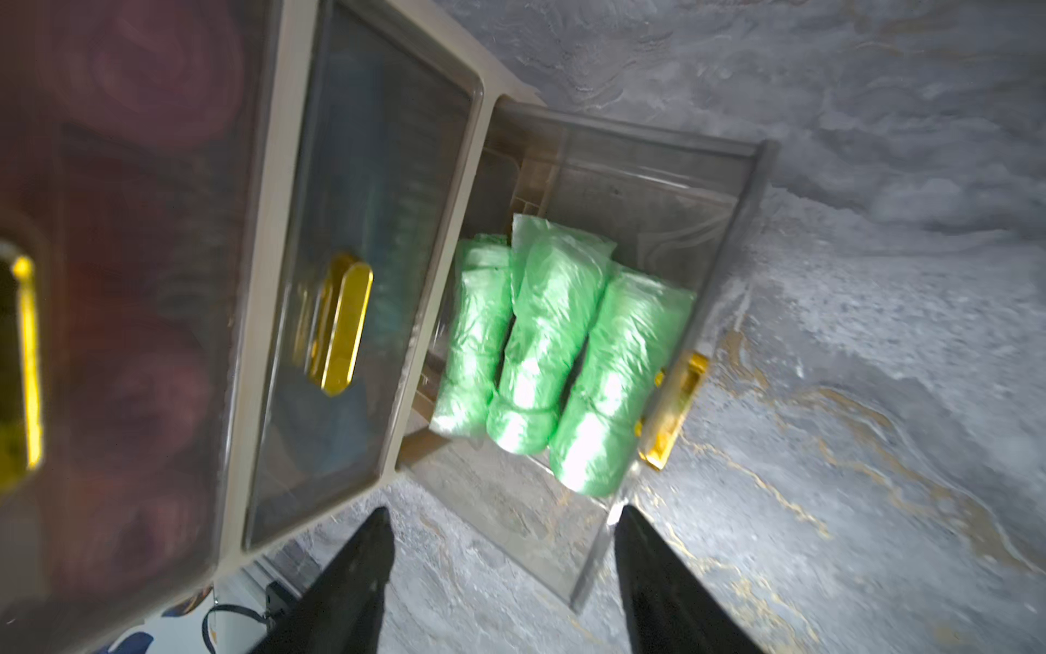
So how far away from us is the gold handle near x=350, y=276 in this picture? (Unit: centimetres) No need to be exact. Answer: Its depth is about 12 cm.
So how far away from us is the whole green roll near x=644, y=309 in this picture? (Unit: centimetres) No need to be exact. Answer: Its depth is about 16 cm.
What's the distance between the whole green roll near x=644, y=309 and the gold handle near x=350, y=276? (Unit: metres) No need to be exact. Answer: Just about 0.12 m.
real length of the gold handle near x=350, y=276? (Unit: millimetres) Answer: Around 47 mm, longest side.
